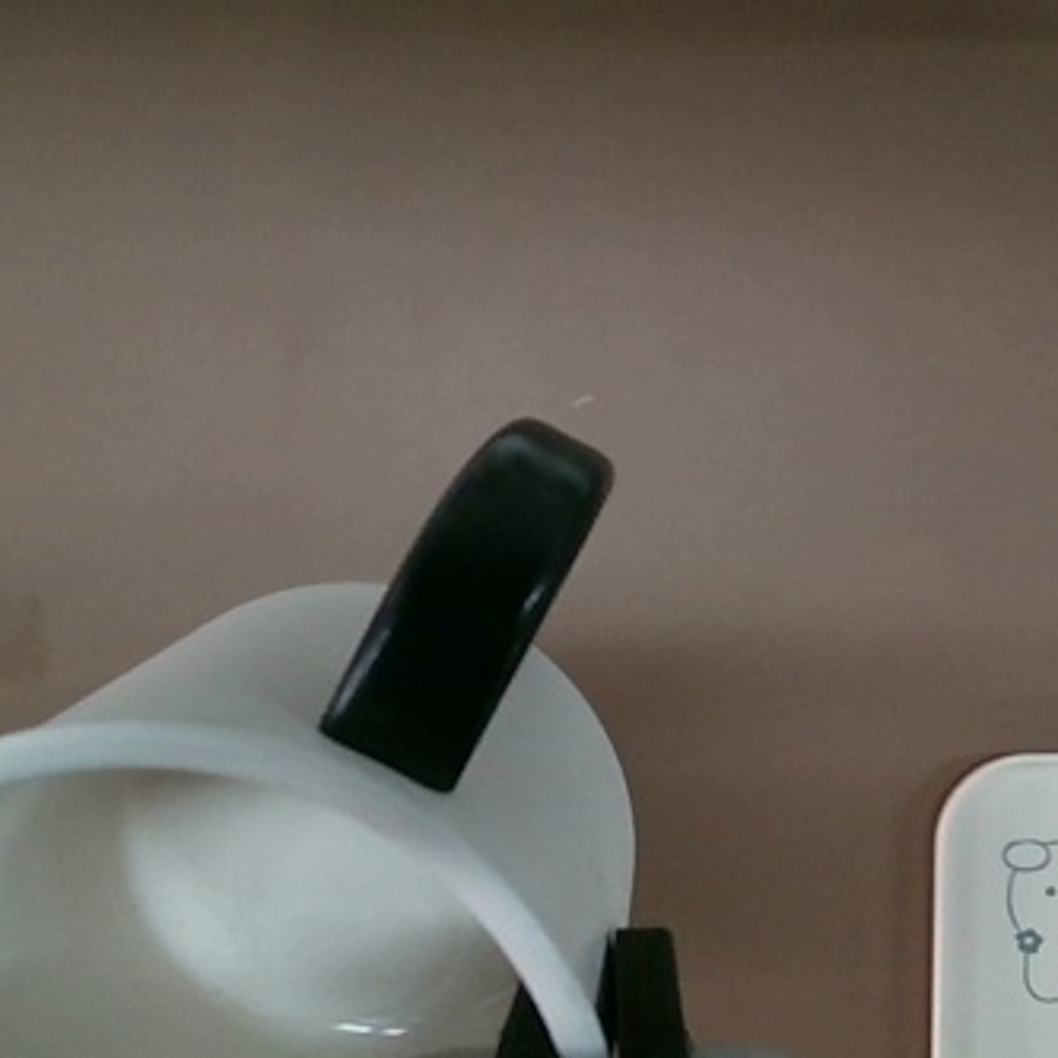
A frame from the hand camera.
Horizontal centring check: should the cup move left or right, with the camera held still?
right
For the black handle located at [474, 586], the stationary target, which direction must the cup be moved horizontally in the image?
right
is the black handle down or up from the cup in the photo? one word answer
up
